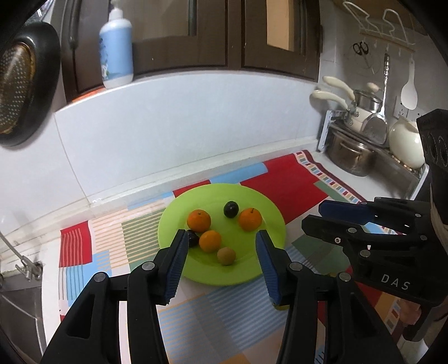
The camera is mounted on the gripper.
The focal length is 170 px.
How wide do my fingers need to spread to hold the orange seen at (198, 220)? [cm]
Approx. 4.0 cm.

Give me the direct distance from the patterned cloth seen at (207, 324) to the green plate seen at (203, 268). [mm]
Approx. 83 mm.

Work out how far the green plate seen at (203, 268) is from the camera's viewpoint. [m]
Approx. 0.230 m.

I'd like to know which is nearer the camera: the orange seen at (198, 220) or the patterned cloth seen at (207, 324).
The patterned cloth.

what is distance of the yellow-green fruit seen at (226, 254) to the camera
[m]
Approx. 0.235 m.

